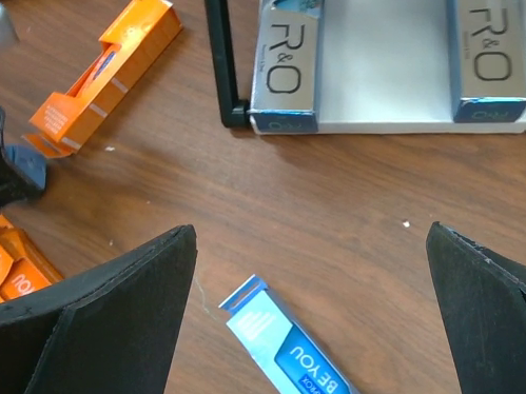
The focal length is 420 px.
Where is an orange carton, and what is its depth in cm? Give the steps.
Position in the image: (133, 42)
Opposite edges: (39, 151), (168, 2)
Apparent span = √((168 - 39)² + (151 - 2)²) = 197 px
Real span ≈ 17.7 cm
Depth = focal length × real span / apparent span = 420 × 17.7 / 197 = 37.7 cm
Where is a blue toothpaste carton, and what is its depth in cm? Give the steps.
Position in the image: (313, 387)
Opposite edges: (276, 388), (321, 350)
Apparent span = √((321 - 276)² + (388 - 350)²) = 59 px
Real span ≈ 4.0 cm
Depth = focal length × real span / apparent span = 420 × 4.0 / 59 = 28.5 cm
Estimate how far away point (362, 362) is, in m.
0.315
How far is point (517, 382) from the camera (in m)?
0.084
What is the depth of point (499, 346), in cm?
9.3
